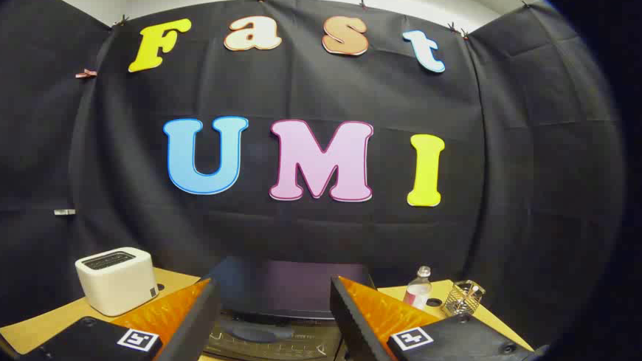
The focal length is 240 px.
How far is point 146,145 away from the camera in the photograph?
719mm

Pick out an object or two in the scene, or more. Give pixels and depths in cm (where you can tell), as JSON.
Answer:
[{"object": "small clear bottle", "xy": [419, 288]}, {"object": "wire-mesh holder", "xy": [465, 297]}, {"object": "white two-slot toaster", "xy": [116, 279], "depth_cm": 35.2}, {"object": "dark toaster oven", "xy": [282, 306], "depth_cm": 30.8}]

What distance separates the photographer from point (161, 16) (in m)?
0.721

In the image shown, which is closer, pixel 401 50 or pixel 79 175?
pixel 79 175

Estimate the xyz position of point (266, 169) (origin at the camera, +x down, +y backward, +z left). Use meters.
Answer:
(-0.043, -0.796, 0.180)

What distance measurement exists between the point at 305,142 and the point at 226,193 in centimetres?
33.2

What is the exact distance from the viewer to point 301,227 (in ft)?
2.660

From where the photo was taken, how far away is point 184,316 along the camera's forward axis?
0.081m

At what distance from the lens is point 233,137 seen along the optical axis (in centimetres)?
77.8

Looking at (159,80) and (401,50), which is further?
(401,50)

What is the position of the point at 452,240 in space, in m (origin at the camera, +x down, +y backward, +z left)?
(0.288, -0.918, -0.590)

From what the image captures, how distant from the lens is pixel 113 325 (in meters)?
0.048

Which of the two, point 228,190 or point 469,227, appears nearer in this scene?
point 228,190

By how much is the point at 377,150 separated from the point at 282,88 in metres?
0.426

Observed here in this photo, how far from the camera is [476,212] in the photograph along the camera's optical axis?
0.941 m

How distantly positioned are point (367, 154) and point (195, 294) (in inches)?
31.74

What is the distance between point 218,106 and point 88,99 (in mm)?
692

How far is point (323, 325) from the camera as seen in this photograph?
0.279 m
